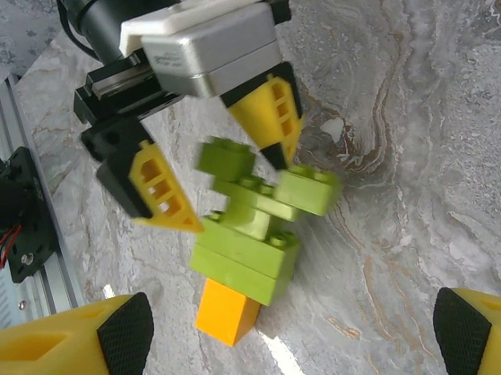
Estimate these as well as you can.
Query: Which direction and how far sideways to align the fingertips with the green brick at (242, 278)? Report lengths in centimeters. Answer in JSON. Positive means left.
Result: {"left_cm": 3.0}
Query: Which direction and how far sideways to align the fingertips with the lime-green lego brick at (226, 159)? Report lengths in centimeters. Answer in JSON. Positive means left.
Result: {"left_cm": 4.0}
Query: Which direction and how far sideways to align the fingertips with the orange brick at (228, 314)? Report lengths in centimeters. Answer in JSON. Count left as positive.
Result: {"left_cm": 4.1}
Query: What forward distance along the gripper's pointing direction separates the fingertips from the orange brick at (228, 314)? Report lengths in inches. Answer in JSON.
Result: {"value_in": 4.0}
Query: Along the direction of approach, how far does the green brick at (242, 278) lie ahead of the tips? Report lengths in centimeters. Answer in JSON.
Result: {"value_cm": 10.6}
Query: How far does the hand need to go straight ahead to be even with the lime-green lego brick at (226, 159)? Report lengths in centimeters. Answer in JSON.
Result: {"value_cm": 13.9}
